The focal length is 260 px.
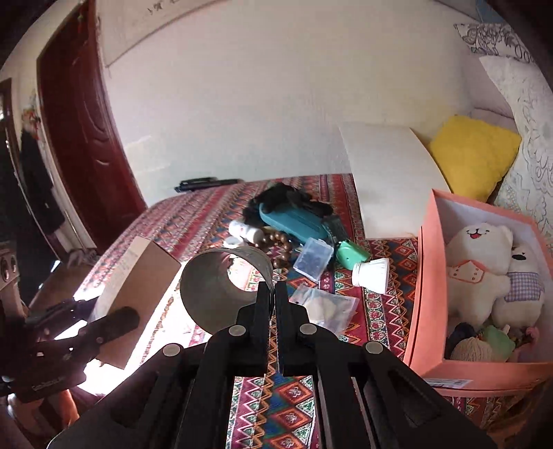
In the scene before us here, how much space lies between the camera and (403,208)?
0.490 meters

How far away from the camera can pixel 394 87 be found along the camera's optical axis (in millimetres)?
622

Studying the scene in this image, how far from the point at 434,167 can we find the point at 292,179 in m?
0.428

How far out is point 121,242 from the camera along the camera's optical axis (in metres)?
0.567

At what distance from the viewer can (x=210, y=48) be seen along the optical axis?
0.607m

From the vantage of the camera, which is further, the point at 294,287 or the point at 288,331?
the point at 294,287

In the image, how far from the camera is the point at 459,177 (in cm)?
54.3

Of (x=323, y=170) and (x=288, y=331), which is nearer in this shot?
(x=288, y=331)

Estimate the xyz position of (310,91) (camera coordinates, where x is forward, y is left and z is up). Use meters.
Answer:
(0.674, -0.090, 0.464)

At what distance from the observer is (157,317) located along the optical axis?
0.359 m

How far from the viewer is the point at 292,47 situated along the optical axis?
59.2 cm

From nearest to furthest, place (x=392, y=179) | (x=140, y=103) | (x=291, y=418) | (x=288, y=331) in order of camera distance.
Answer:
(x=288, y=331)
(x=291, y=418)
(x=392, y=179)
(x=140, y=103)

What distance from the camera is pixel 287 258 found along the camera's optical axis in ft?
1.431

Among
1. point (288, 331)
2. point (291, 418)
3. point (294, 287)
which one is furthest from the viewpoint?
point (294, 287)

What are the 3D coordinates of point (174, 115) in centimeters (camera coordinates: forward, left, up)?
(75.3, 38.3, 44.4)

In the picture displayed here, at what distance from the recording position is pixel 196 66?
0.645 meters

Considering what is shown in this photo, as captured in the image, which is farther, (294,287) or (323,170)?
(323,170)

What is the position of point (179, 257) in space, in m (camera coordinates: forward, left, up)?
(0.487, 0.210, -0.036)

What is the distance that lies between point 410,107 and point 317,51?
0.345 meters

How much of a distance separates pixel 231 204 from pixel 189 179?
0.335m

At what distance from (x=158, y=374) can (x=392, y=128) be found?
82.2 cm

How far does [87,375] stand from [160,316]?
174 millimetres

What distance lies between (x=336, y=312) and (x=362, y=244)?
0.584 ft
